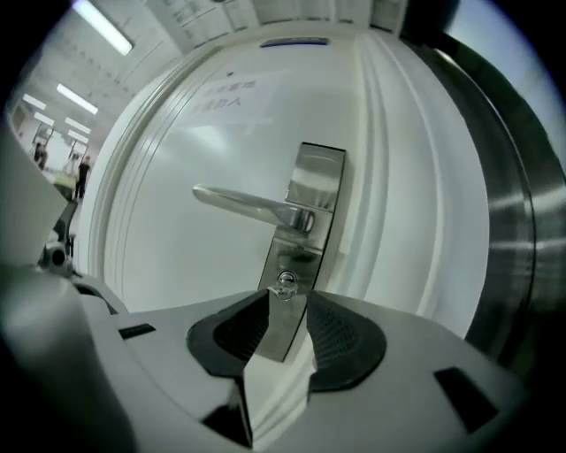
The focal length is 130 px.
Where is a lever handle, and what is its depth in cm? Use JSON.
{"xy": [289, 216], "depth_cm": 11.1}
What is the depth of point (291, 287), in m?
0.153
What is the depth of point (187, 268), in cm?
19.4
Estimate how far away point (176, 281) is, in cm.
19.4
